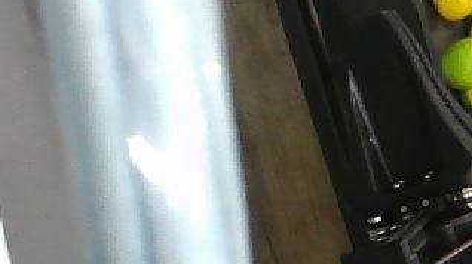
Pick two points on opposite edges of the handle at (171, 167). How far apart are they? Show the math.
True size ≈ 1.4 cm
Endpoints: (74, 180), (239, 158)
Size in pixels = sqrt((239 - 74)^2 + (180 - 158)^2) = 166 px
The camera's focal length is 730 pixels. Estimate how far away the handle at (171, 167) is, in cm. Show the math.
Distance from the camera = focal length * true size / size in pixels = 730 * 1.4 / 166 = 6.2 cm
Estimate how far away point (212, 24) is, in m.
0.062
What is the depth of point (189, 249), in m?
0.061
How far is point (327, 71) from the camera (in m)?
0.399
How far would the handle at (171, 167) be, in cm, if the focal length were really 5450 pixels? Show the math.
Distance from the camera = focal length * true size / size in pixels = 5450 * 1.4 / 166 = 46.0 cm
